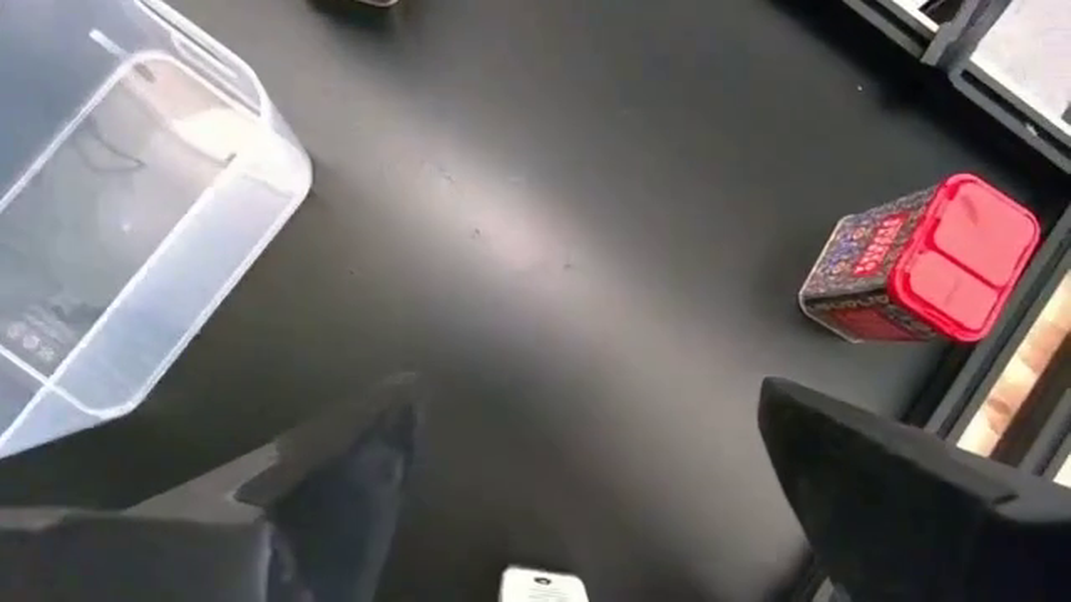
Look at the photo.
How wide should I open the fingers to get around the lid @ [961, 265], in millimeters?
48 mm
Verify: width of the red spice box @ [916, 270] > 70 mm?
yes
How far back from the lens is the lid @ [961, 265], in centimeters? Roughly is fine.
24 cm
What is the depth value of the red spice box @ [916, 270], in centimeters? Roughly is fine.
24 cm
